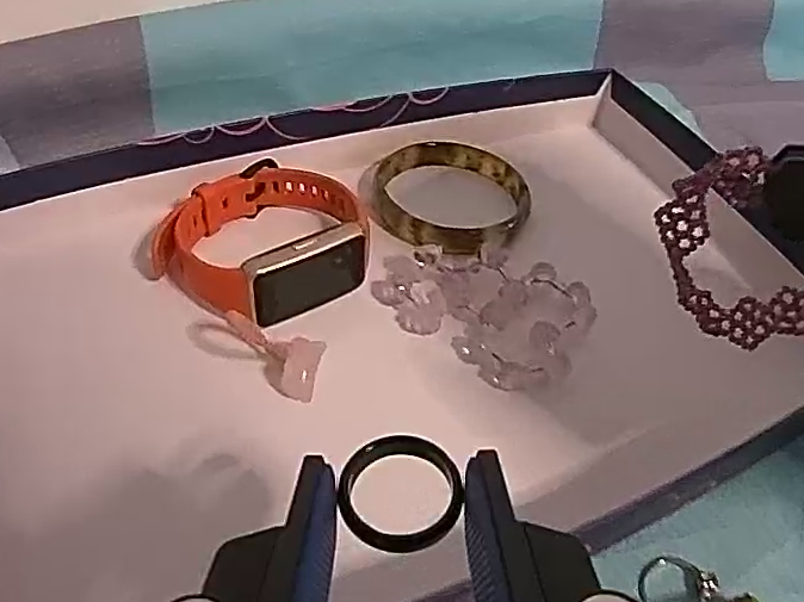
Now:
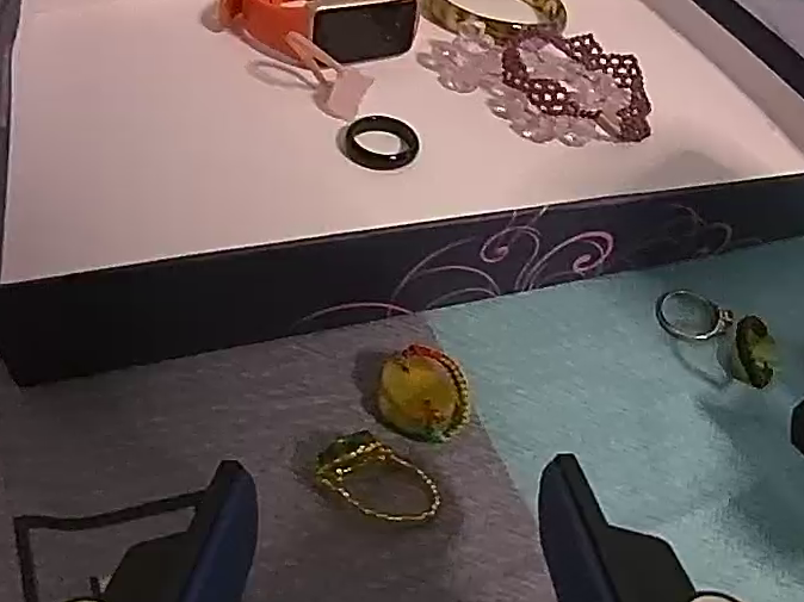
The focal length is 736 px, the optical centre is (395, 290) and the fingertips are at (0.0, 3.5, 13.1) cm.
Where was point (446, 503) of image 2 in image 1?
out of view
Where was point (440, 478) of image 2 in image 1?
out of view
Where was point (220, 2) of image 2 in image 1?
[152, 241]
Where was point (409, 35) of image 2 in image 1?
[360, 266]
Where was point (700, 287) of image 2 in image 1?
[683, 548]
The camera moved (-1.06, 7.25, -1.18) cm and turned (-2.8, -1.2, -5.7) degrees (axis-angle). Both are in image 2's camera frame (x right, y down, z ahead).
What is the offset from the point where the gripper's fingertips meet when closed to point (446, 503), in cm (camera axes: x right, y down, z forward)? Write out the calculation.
Same point in image 1: out of view, so can't triangulate
Depth by eye ≈ 14.6 cm
Right of the camera ≈ 1.0 cm
Down from the camera ≈ 4.4 cm
From the fingertips = (right, down, depth) − fingertips = (1.0, 4.4, 14.6) − (0.0, 3.5, 13.1) = (1.0, 0.9, 1.5) cm
Between the fingers? maybe
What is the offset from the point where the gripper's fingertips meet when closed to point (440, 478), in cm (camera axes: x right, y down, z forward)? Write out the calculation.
Same point in image 1: out of view, so can't triangulate
Depth by eye ≈ 15.0 cm
Right of the camera = (x − centre x) × depth ÷ focal length = (440 − 395) × 15.0 ÷ 736 = 0.9 cm
Down from the camera = (y − centre y) × depth ÷ focal length = (478 − 290) × 15.0 ÷ 736 = 3.8 cm
From the fingertips = (right, down, depth) − fingertips = (0.9, 3.8, 15.0) − (0.0, 3.5, 13.1) = (0.9, 0.3, 1.9) cm
Between the fingers? no
